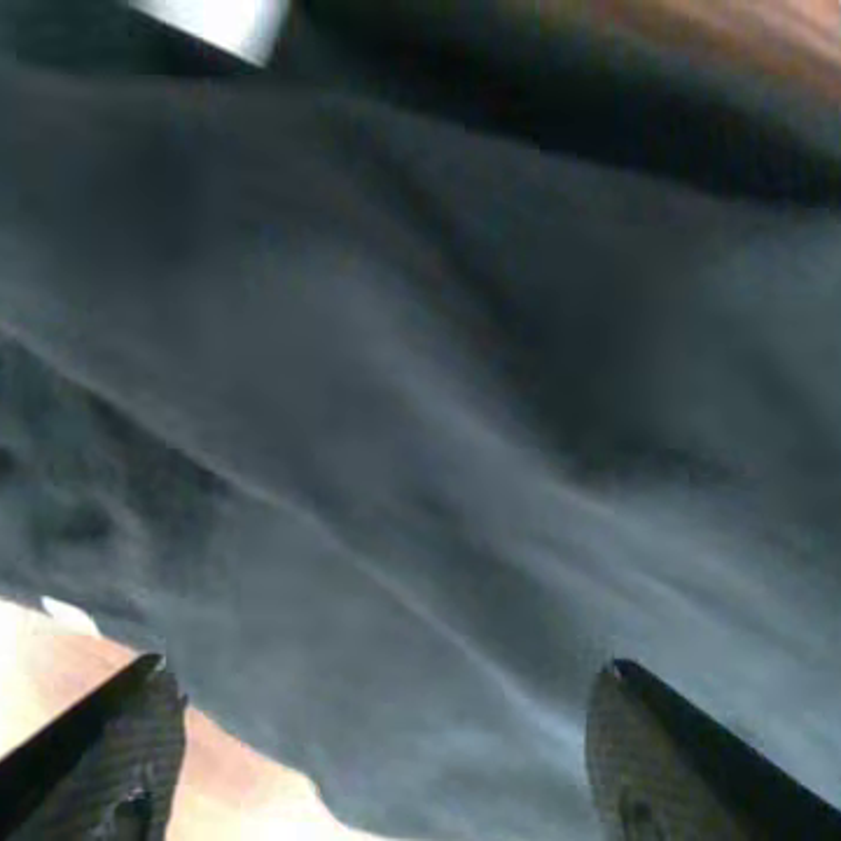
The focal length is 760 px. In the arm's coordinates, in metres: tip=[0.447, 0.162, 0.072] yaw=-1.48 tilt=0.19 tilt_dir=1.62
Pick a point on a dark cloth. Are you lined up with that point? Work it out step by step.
Dark cloth: pixel (454, 365)
Going straight down, the gripper lands at: (450, 451)
Error right in the image ≈ 0.001 m
Error up in the image ≈ 0.020 m
Image right, in the arm's axes = (cos(yaw), sin(yaw)) = (cos(-1.48), sin(-1.48)) = (0.091, -0.996)
Image up, in the arm's axes = (-sin(yaw), cos(yaw)) = (0.996, 0.091)
Move = error right * image right + error up * image up = 0.001 * (0.091, -0.996) + 0.020 * (0.996, 0.091) = (0.020, 0.001) m
New position = tip + move = (0.447, 0.162) + (0.020, 0.001) = (0.467, 0.163) m
Distance to move = sqrt(0.020^2 + 0.001^2) = 0.02002 m
Lined up (within 0.02 m)? 0.02002 >= 0.02, so no
